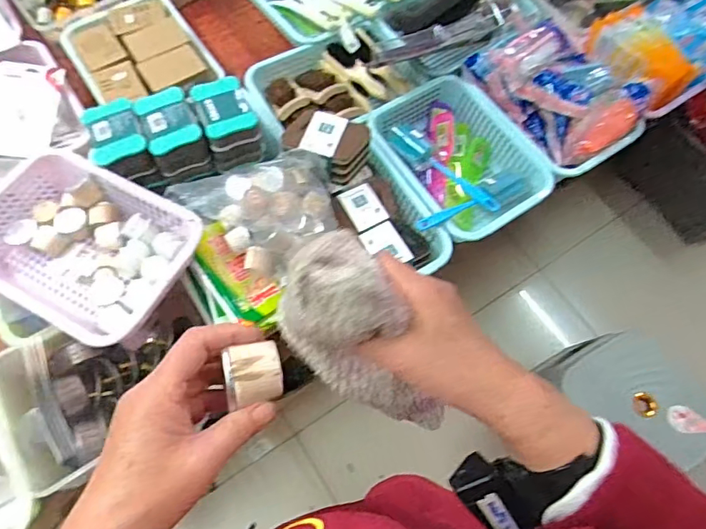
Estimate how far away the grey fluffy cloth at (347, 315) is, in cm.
35.3
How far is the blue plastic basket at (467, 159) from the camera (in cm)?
96.7
